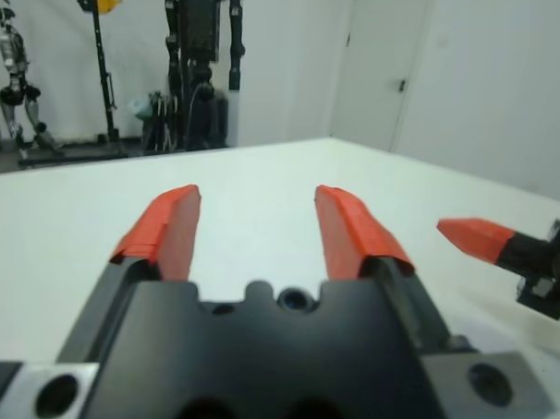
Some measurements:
Find the distance between the surface at (261, 262) and the camera. In meters, please. Round it. -> around 0.32 metres
Okay, the surface at (557, 355) versus the surface at (118, 221): which one's closer to the camera? -> the surface at (557, 355)
In this picture, how far from the camera is the surface at (67, 224) (meters)? Round it. -> around 0.37 metres
What distance is the surface at (33, 18) from the camera at (meters)? Round it. -> around 2.23 metres
Tell me the distance from the camera to the surface at (468, 194). In meters, please. Round it. -> around 0.63 metres
